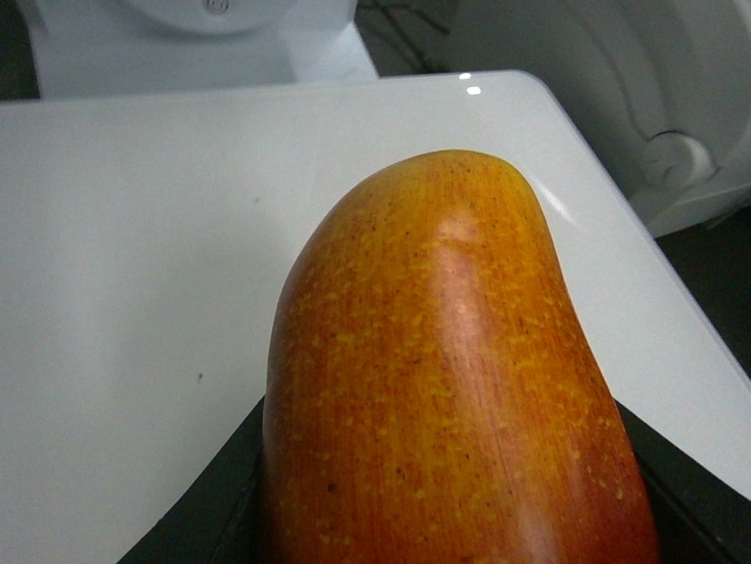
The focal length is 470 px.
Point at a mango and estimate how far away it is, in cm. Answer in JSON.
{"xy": [446, 376], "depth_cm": 6.0}
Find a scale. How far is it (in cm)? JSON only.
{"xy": [130, 259], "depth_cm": 16.8}
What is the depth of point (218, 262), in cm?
17.4
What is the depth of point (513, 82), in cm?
25.7
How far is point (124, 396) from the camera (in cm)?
14.6
